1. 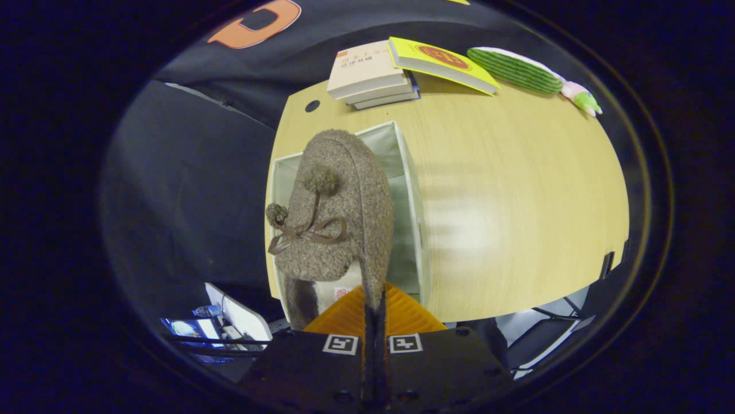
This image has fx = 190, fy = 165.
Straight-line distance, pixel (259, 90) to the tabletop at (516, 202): one thousand two millimetres.
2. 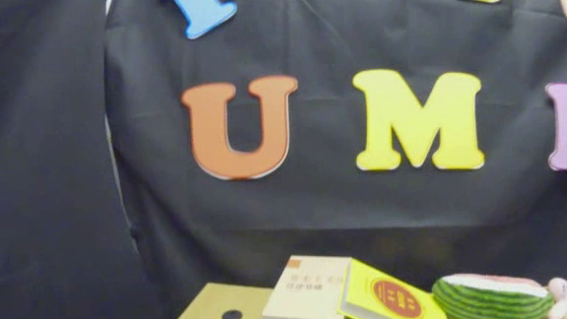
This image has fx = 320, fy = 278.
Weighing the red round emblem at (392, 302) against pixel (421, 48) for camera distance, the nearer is the red round emblem at (392, 302).
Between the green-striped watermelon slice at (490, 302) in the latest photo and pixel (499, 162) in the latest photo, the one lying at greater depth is pixel (499, 162) in the latest photo.
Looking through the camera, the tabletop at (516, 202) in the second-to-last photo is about two hundred seventy-five millimetres away.
